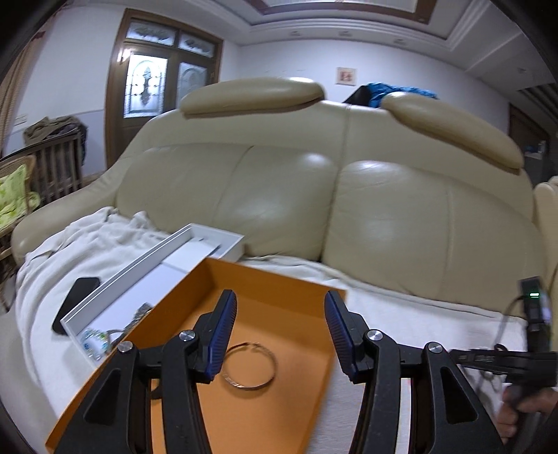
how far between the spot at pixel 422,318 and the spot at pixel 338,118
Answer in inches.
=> 20.6 inches
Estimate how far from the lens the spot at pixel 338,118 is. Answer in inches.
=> 20.0 inches
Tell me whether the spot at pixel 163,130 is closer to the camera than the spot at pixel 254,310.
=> nope
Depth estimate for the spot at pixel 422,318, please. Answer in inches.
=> 11.1 inches
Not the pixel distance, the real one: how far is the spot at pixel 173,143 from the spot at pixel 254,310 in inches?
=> 26.6 inches
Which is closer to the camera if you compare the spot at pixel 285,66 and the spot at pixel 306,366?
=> the spot at pixel 306,366
